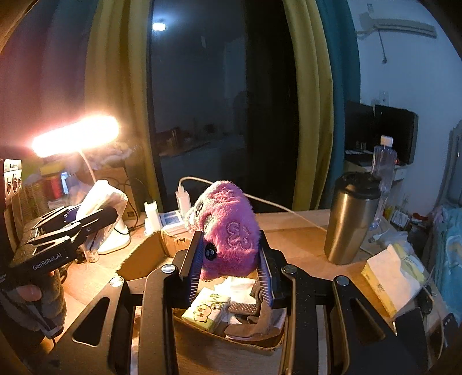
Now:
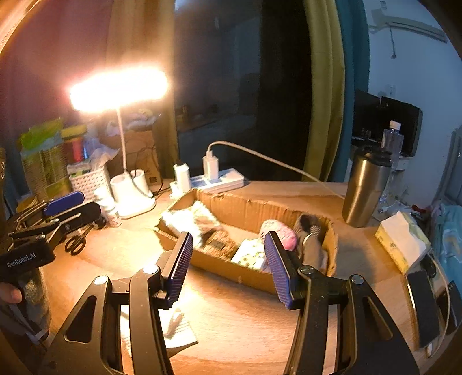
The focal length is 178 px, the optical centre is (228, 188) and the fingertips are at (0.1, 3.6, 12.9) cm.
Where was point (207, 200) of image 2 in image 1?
[171, 242]
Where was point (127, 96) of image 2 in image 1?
[85, 143]
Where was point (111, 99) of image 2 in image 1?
[72, 145]
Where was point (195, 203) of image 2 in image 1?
[160, 245]
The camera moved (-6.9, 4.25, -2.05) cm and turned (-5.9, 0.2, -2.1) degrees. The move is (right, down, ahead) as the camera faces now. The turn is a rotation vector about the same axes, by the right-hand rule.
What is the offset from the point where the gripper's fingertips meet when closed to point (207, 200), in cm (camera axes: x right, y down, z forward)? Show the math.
In image 1: (171, 242)
Lens distortion: too large to triangulate
Depth by eye: about 34.1 cm
Right of the camera = (x - centre x) * depth / focal length = (207 - 228) * 34.1 / 178 = -4.0 cm
Down from the camera = (y - centre y) * depth / focal length = (200 - 188) * 34.1 / 178 = 2.3 cm
From the fingertips = (right, down, depth) - fingertips = (-4.0, 2.3, 34.1) - (0.1, 3.6, 12.9) = (-4.1, -1.3, 21.2) cm
Is that point where the fingertips would close? no
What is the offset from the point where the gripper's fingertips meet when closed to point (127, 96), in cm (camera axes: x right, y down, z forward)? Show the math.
In image 1: (85, 143)
Lens distortion: too large to triangulate
Depth by eye: about 22.0 cm
Right of the camera: about -15.9 cm
Down from the camera: about -14.5 cm
From the fingertips = (right, down, depth) - fingertips = (-15.9, -14.5, 22.0) - (0.1, 3.6, 12.9) = (-16.0, -18.1, 9.1) cm
Is that point where the fingertips would close? no
